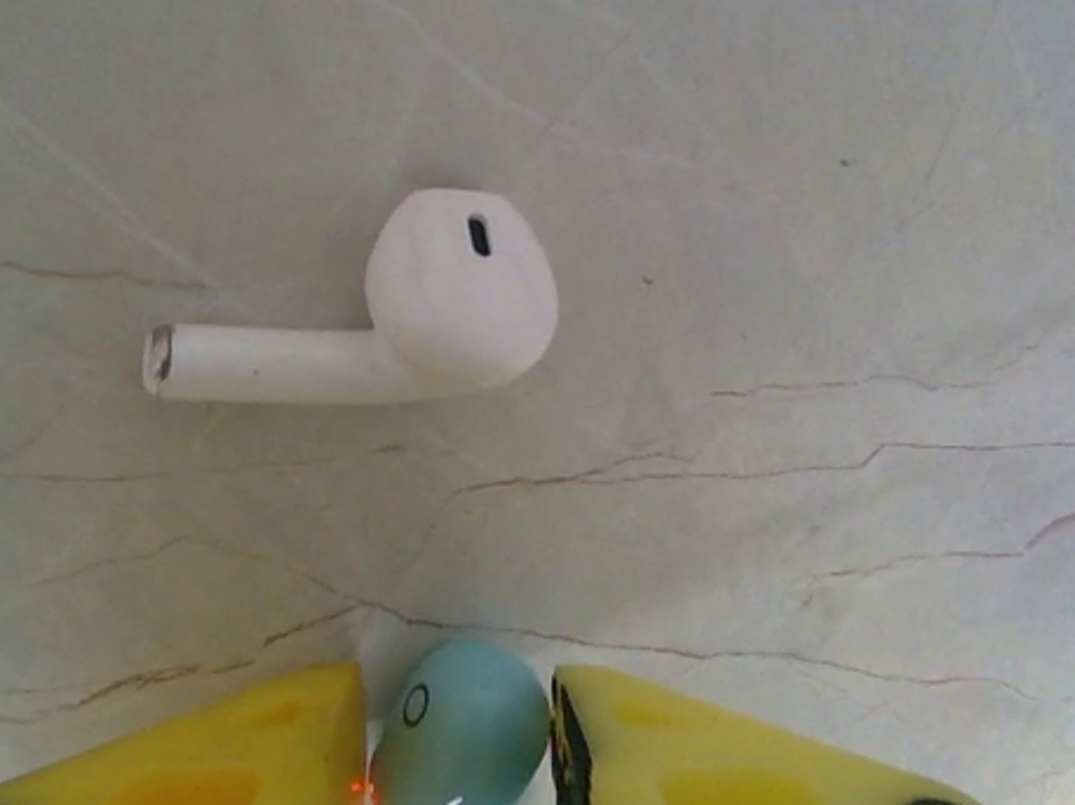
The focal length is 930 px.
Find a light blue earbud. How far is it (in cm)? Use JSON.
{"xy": [463, 742], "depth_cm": 8.6}
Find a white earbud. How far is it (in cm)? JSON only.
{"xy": [463, 301], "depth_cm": 7.2}
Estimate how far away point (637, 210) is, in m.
0.08
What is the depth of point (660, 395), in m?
0.09
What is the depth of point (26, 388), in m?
0.07
